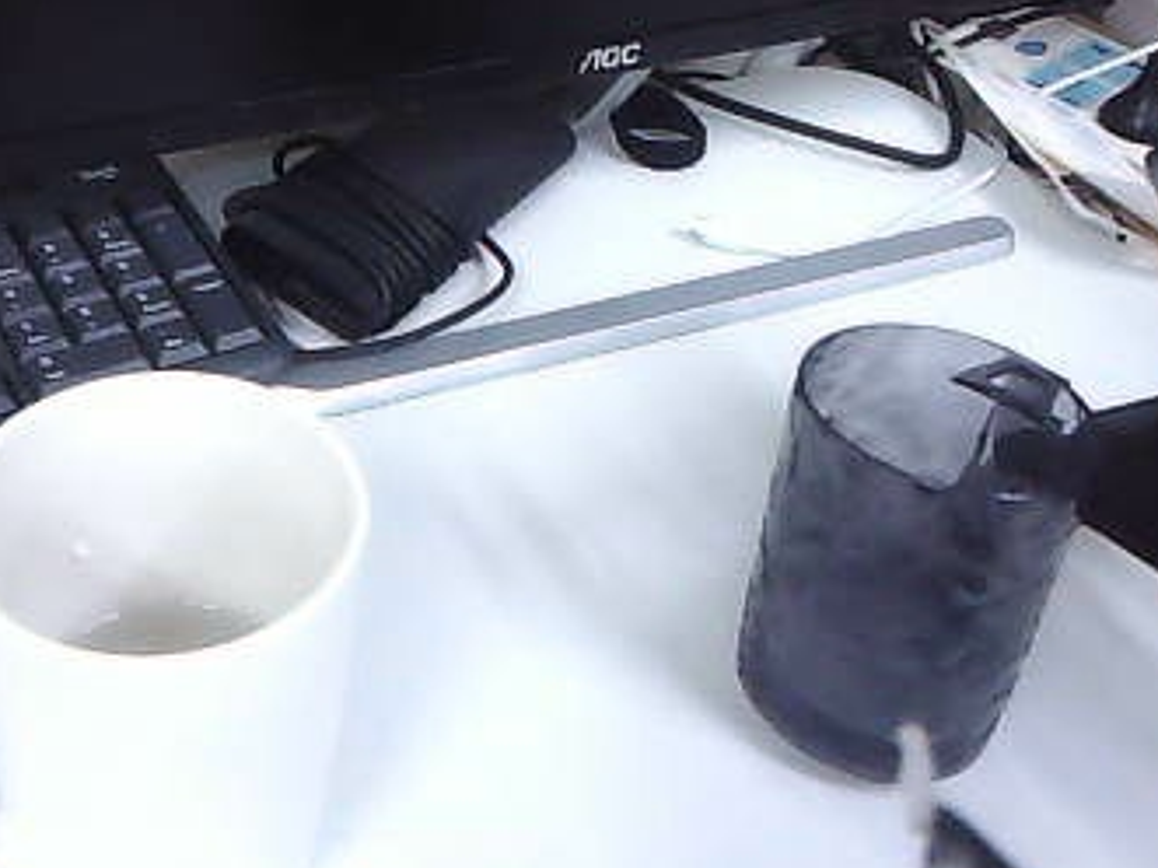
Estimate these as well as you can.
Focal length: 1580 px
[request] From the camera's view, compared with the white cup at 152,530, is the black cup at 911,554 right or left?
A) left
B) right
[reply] B) right
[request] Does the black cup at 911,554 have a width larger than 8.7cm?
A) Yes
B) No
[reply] B) No
